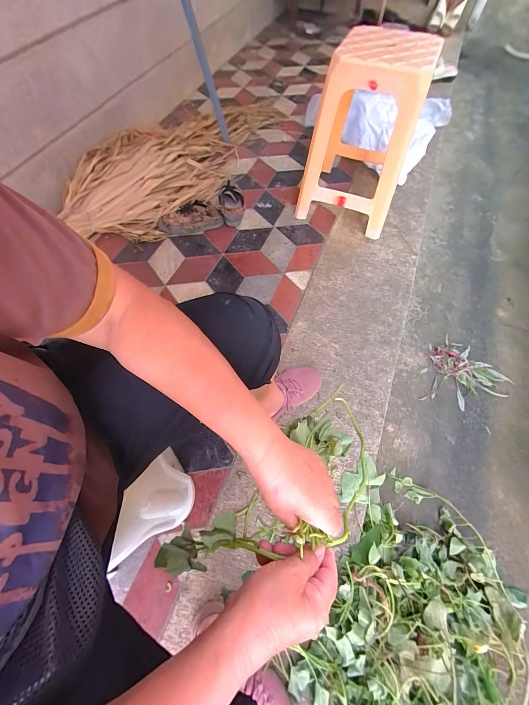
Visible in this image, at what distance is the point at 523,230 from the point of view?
48.07 inches

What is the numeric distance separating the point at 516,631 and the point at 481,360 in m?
0.76

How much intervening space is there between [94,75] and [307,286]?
1.09 meters

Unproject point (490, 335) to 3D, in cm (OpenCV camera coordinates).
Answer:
(87.0, -6.5, 103.5)

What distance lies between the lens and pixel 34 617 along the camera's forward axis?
20.2 centimetres

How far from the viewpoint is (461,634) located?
61.2 centimetres

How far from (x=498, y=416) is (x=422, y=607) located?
649mm

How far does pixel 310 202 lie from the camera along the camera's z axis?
100.3cm

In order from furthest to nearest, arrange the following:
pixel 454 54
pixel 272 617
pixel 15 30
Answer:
pixel 454 54 → pixel 15 30 → pixel 272 617

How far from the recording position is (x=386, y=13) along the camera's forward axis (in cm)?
150.7

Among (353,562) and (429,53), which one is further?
(429,53)

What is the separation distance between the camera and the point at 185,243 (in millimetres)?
1015

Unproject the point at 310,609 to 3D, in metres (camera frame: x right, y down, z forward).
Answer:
(0.040, 0.223, 0.233)

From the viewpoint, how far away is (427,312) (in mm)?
1077

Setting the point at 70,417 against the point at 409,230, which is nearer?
the point at 70,417

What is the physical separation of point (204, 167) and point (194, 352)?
120.9cm

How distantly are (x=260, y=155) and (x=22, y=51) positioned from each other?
83.7 centimetres

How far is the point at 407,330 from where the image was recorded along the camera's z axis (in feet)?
3.46

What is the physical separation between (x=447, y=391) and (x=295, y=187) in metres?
1.00

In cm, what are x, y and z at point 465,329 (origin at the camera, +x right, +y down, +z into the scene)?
(78.2, -8.8, 104.4)

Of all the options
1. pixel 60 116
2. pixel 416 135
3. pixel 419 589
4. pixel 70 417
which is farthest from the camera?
pixel 416 135

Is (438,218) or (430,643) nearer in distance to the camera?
(430,643)

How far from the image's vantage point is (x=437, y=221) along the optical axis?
123.5 centimetres
